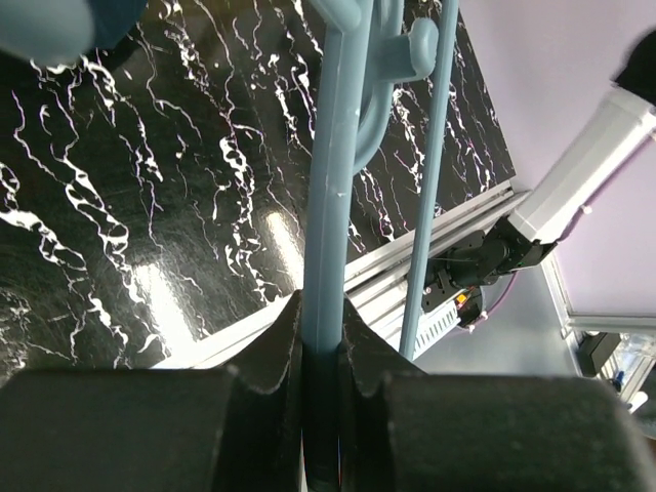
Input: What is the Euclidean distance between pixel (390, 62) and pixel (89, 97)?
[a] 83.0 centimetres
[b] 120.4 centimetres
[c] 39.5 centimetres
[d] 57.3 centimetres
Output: c
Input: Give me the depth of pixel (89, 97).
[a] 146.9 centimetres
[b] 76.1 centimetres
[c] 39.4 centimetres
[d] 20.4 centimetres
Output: c
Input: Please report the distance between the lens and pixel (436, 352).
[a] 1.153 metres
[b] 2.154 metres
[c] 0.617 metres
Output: c
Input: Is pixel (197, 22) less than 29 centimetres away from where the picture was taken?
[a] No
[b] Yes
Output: a
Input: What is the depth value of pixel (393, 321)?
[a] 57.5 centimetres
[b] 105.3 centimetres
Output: a
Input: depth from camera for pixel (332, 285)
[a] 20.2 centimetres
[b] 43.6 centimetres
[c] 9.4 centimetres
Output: c
